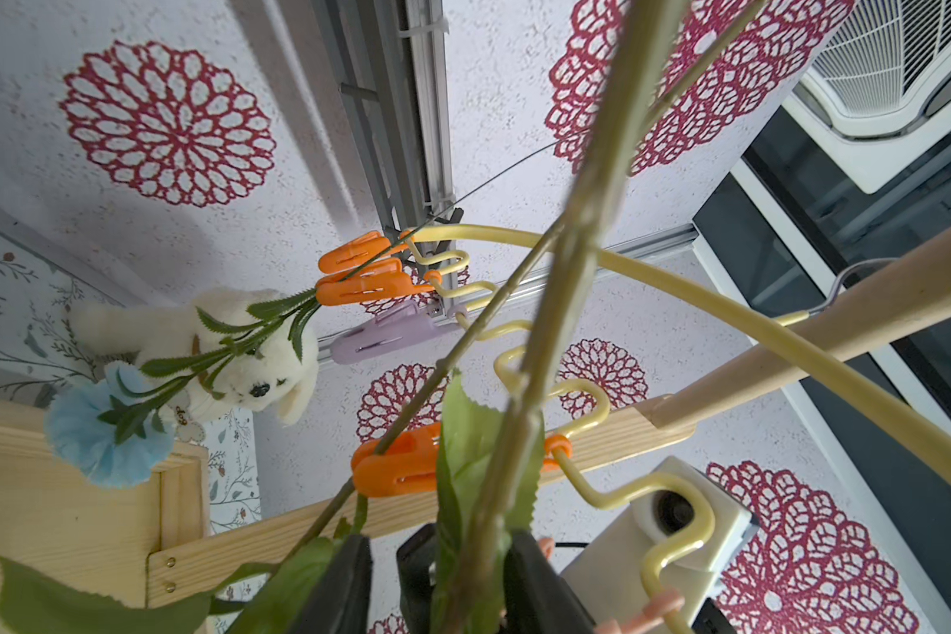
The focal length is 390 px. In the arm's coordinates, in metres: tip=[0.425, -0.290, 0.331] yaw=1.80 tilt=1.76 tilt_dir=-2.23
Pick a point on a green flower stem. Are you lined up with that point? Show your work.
Green flower stem: pixel (658, 9)
Going straight down, the gripper lands at: (448, 552)
Gap right in the image ≈ -0.064 m, after correcting for the viewing angle (in raw pixels, the point is right of the landing spot)
Gap up in the image ≈ -0.064 m, after correcting for the viewing angle (in raw pixels, the point is above the landing spot)
Image right, in the arm's axes = (cos(yaw), sin(yaw)) = (cos(1.80), sin(1.80)) = (-0.227, 0.974)
Image up, in the arm's axes = (-sin(yaw), cos(yaw)) = (-0.974, -0.227)
Move = gap right × image right + gap up × image up = -0.064 × (-0.227, 0.974) + (-0.064) × (-0.974, -0.227) = (0.077, -0.048) m
New position = tip + move = (0.425, -0.290) + (0.077, -0.048) = (0.502, -0.338) m
Length of the move = √(0.077² + (-0.048)²) = 0.091 m
Lined up (within 0.02 m)? 0.091 ≥ 0.02, so no
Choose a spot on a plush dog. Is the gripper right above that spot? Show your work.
Plush dog: pixel (269, 377)
Going straight down, the gripper lands at: (448, 552)
Gap right in the image ≈ -0.120 m
Gap up in the image ≈ 0.270 m
Image right, in the arm's axes = (cos(yaw), sin(yaw)) = (cos(1.80), sin(1.80)) = (-0.227, 0.974)
Image up, in the arm's axes = (-sin(yaw), cos(yaw)) = (-0.974, -0.227)
Move = gap right × image right + gap up × image up = -0.120 × (-0.227, 0.974) + 0.270 × (-0.974, -0.227) = (-0.236, -0.178) m
New position = tip + move = (0.425, -0.290) + (-0.236, -0.178) = (0.189, -0.468) m
Length of the move = √((-0.236)² + (-0.178)²) = 0.296 m
Lined up (within 0.02 m)? 0.296 ≥ 0.02, so no
